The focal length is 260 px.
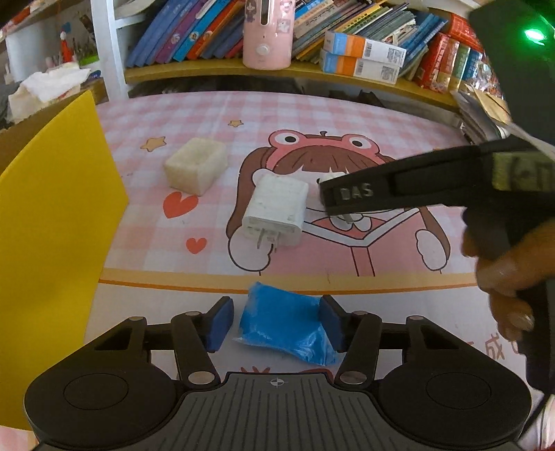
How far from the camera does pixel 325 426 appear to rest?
0.143 feet

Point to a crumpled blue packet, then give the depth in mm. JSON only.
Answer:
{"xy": [284, 326], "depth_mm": 150}

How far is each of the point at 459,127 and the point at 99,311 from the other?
651 mm

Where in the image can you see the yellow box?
(52, 226)

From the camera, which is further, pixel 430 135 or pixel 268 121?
pixel 430 135

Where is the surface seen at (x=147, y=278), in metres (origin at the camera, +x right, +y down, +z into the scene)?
(-0.099, 0.029, 0.175)

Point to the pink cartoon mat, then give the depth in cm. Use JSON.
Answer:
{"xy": [312, 118], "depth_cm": 34.2}

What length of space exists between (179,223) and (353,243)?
148 mm

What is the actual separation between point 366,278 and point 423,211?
115 millimetres

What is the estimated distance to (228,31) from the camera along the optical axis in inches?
14.60

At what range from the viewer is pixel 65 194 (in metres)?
0.125

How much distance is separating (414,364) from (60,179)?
7.88 inches

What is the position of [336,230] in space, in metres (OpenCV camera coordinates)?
(0.049, -0.007, 0.215)

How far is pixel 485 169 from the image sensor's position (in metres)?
0.064

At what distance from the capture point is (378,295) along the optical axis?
0.591 feet

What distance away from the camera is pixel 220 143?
0.773 ft

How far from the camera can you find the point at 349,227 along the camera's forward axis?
21.9 cm

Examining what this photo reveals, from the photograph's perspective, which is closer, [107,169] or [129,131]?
[107,169]

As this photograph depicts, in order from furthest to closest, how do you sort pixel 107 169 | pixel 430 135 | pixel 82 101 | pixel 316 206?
1. pixel 430 135
2. pixel 316 206
3. pixel 107 169
4. pixel 82 101

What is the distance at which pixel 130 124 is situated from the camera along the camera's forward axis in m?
0.320
